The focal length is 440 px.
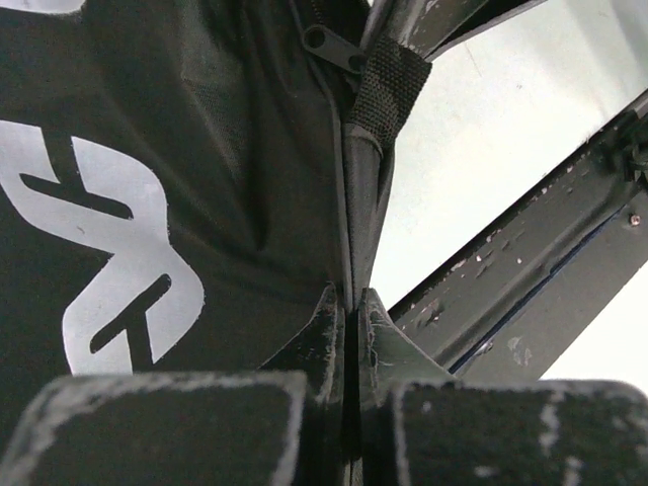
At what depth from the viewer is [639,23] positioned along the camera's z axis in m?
0.367

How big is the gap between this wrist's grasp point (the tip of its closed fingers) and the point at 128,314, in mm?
124

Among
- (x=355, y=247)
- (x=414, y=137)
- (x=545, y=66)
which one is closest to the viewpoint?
(x=355, y=247)

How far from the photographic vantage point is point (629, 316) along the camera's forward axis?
0.364 metres

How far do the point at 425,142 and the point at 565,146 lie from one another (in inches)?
5.26

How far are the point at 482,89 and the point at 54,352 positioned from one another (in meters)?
0.312

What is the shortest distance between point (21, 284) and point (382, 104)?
0.184 m

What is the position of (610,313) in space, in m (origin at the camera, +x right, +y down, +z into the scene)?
(0.248, 0.061, 0.355)

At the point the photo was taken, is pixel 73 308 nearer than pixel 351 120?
No

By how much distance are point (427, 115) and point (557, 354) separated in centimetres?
21.6

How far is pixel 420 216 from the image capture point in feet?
0.984

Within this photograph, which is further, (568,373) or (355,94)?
(568,373)

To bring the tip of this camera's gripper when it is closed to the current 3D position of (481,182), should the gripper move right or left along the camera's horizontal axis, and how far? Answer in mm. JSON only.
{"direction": "right", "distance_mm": 107}

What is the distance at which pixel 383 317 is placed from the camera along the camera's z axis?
0.111 m

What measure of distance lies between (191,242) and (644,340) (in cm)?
40.0

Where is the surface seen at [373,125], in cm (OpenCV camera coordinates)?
(1.5, -3.7, 13.4)

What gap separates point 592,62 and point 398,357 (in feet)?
1.262

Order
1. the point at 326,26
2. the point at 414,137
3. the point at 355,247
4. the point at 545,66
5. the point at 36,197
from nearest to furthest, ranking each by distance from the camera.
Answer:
1. the point at 355,247
2. the point at 326,26
3. the point at 36,197
4. the point at 414,137
5. the point at 545,66

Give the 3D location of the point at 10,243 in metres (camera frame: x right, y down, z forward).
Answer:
(-0.141, 0.000, 0.208)

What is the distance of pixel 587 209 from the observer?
34.5 cm

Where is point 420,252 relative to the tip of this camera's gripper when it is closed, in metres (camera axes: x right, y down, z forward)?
(0.057, -0.011, 0.151)

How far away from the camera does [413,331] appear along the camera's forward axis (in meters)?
0.297

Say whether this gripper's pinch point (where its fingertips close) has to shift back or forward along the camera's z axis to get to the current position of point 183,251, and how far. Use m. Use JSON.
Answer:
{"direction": "forward", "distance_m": 0.064}

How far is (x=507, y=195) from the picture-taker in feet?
1.062

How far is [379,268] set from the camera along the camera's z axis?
0.953ft

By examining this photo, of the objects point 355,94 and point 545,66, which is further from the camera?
point 545,66

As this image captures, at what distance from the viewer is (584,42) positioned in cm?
34.6
